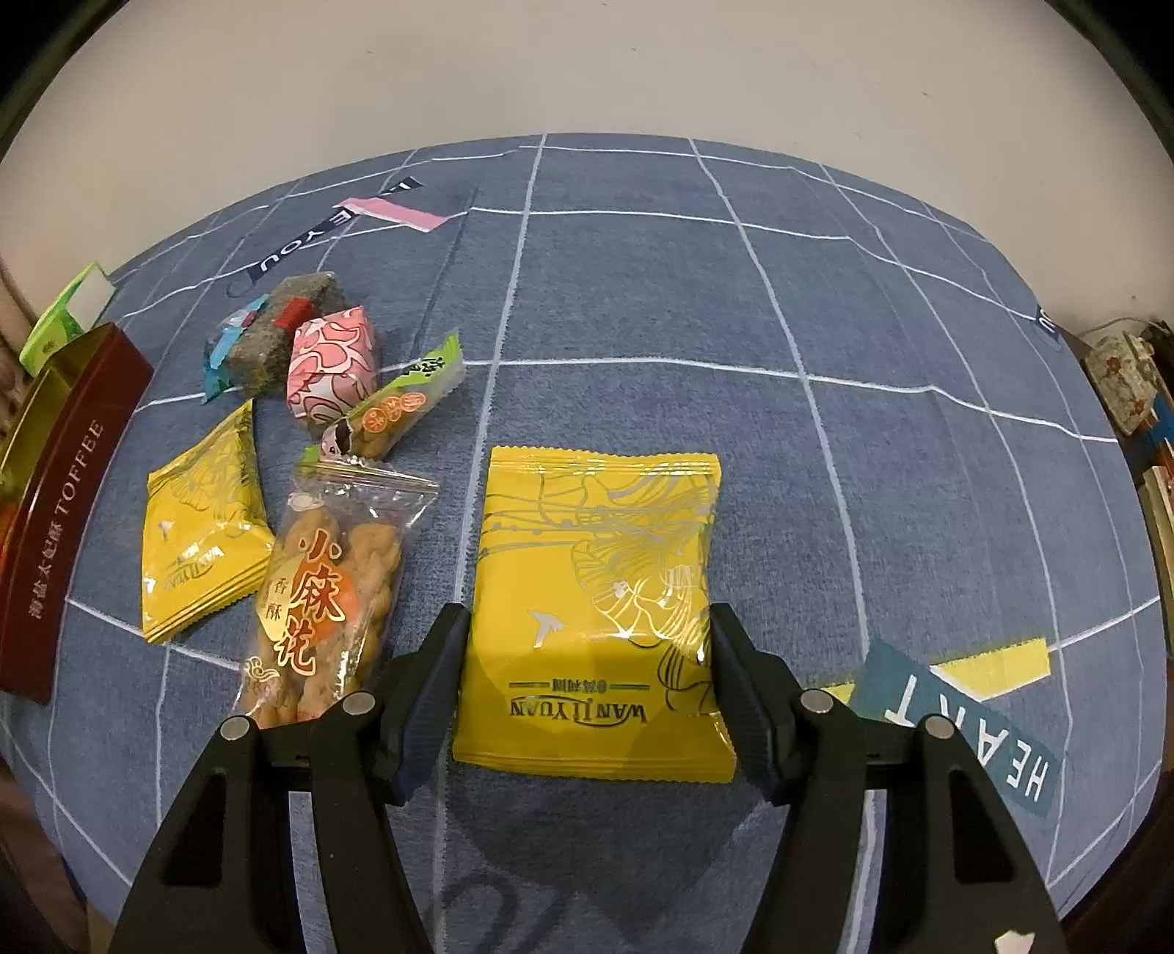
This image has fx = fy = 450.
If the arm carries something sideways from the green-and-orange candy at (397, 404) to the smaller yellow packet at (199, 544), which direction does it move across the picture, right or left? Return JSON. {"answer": "left"}
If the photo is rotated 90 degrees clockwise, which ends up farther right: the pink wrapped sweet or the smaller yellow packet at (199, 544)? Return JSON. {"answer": "the pink wrapped sweet"}
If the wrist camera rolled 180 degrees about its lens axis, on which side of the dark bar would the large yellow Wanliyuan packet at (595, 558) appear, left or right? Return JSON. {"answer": "left"}
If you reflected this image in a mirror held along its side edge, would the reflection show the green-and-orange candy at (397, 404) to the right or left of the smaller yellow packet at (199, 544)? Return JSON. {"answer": "left"}
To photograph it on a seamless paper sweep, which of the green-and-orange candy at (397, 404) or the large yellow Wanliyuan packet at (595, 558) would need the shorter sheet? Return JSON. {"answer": "the green-and-orange candy"}
